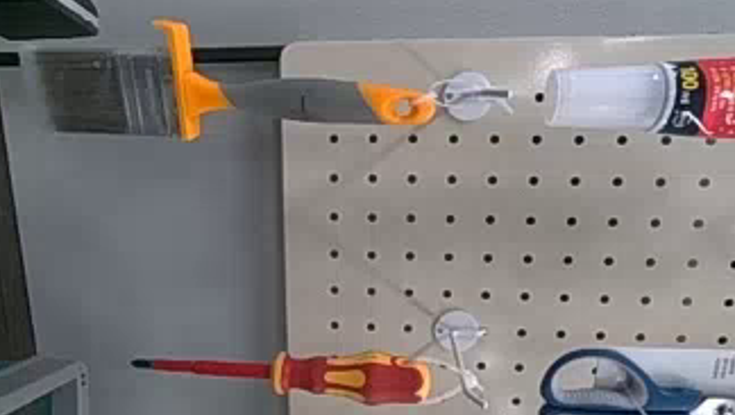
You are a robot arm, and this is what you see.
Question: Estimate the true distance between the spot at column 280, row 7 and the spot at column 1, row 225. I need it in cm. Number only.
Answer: 30.8

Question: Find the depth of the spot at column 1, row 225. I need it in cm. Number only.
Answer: 41.8

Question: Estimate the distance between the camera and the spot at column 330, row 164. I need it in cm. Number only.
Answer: 36.8

